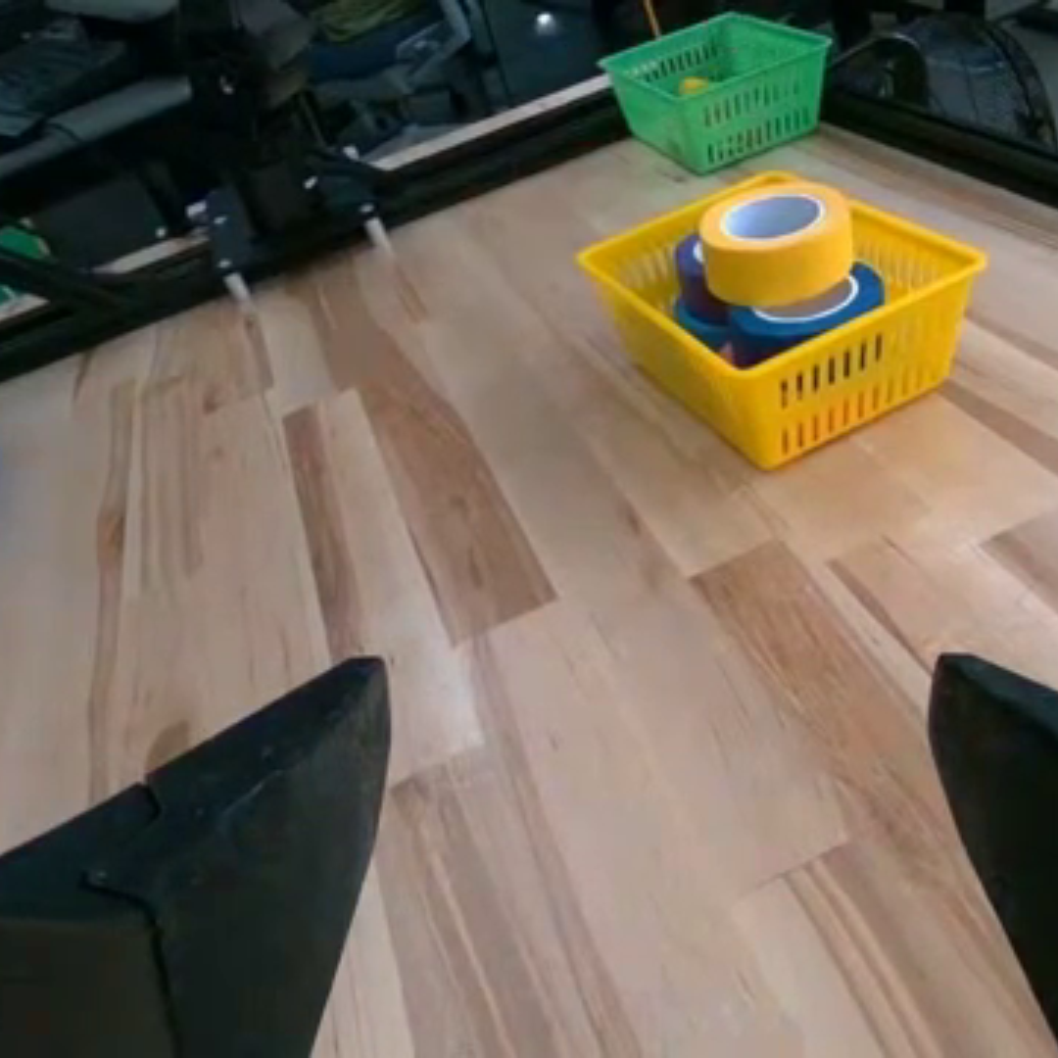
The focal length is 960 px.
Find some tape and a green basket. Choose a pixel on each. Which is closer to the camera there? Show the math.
Tape: at (780, 230), depth ≈ 38.9 cm
Green basket: at (706, 145), depth ≈ 61.9 cm
Compare the depths: 38.9 < 61.9
Answer: tape
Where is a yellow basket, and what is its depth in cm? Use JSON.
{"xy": [833, 383], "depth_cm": 35.9}
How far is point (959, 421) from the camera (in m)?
0.376
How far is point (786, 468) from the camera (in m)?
0.380
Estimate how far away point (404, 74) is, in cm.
332.6
